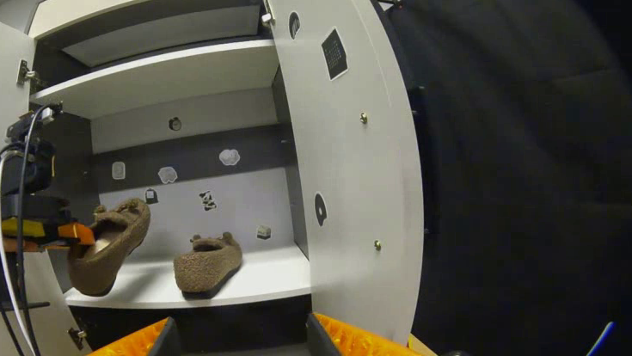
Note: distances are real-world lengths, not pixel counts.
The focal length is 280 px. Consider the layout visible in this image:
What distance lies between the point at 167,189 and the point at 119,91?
0.336 meters

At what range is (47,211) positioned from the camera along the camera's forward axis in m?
0.198

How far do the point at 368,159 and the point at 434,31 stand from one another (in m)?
1.141

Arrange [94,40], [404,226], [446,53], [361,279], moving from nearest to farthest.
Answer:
[404,226] → [361,279] → [94,40] → [446,53]

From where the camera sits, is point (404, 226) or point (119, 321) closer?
point (404, 226)

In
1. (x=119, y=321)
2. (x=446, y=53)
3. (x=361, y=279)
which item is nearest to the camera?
(x=361, y=279)

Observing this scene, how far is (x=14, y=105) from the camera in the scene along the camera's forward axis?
0.238m

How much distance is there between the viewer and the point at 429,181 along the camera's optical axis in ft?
3.584

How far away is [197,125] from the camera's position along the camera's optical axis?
694 mm

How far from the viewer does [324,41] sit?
24.1cm

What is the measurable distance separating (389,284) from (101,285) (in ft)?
1.300

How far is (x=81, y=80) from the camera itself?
0.342m

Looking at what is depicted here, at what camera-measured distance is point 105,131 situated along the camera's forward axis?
0.592 meters

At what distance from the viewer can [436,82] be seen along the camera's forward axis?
1031 mm

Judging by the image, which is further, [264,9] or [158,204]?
[158,204]

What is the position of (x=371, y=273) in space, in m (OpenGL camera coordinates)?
(0.054, -0.092, -0.229)

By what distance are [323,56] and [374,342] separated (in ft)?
0.871

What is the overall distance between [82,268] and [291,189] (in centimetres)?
54.0

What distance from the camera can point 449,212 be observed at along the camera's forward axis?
1.045 m

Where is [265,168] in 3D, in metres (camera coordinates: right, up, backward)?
(-0.142, 0.029, -0.767)

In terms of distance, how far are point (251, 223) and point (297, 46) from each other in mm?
581

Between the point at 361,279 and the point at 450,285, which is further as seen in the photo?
the point at 450,285

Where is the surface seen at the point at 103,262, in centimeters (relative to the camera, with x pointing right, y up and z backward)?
(-29.7, -14.1, -29.1)
